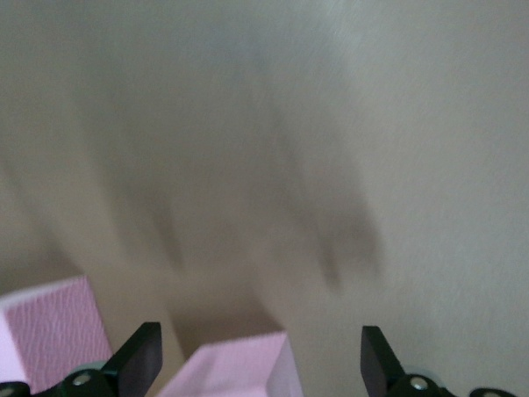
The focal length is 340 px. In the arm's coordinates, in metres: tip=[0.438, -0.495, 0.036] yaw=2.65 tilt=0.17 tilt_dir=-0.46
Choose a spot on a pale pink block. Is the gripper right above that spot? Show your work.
Pale pink block: at (240, 379)
Spot straight below the gripper: (279, 309)
Offset right in the picture ≈ -0.011 m
Offset up in the picture ≈ -0.020 m
Picture right, in the arm's axes = (cos(yaw), sin(yaw)) = (cos(2.65), sin(2.65)) = (-0.882, 0.472)
Picture up, in the arm's axes = (-sin(yaw), cos(yaw)) = (-0.472, -0.882)
Move = offset right × picture right + offset up × picture up = -0.011 × (-0.882, 0.472) + (-0.020) × (-0.472, -0.882) = (0.019, 0.012) m
New position = tip + move = (0.438, -0.495) + (0.019, 0.012) = (0.457, -0.483) m
Distance to move = √(0.019² + 0.012²) = 0.022 m
Lined up (within 0.02 m)? 0.022 ≥ 0.02, so no
